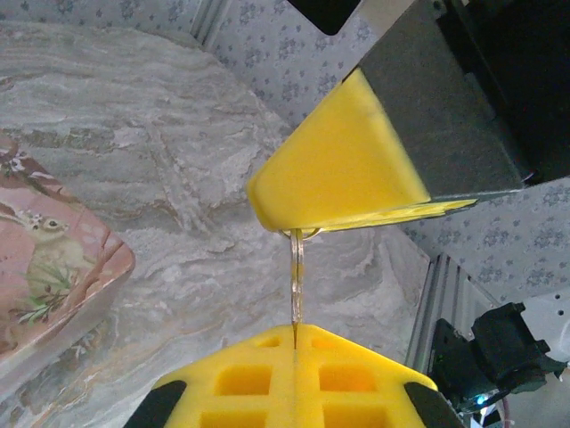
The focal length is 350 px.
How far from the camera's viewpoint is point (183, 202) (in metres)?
0.432

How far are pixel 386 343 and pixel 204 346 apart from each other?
0.850 feet

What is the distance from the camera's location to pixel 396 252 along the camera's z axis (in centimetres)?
63.9

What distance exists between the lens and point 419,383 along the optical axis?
0.205ft

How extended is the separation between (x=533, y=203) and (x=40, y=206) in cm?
74.4

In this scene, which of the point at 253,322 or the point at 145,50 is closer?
the point at 253,322

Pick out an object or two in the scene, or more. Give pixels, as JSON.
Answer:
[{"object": "thin pale metal key", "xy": [296, 276]}]

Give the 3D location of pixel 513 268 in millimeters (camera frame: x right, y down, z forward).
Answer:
(455, 110, 702)

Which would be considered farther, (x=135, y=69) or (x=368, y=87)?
(x=135, y=69)

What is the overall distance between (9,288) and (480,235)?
748 mm

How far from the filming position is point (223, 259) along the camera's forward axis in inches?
16.10

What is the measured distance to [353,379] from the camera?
72 mm

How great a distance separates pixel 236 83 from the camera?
0.722m

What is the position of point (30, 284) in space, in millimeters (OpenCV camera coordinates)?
(-154, 42, 205)

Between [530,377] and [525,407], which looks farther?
[525,407]

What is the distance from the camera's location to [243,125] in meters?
0.630

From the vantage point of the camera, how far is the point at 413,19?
0.279 feet

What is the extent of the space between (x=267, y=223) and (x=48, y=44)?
560 mm
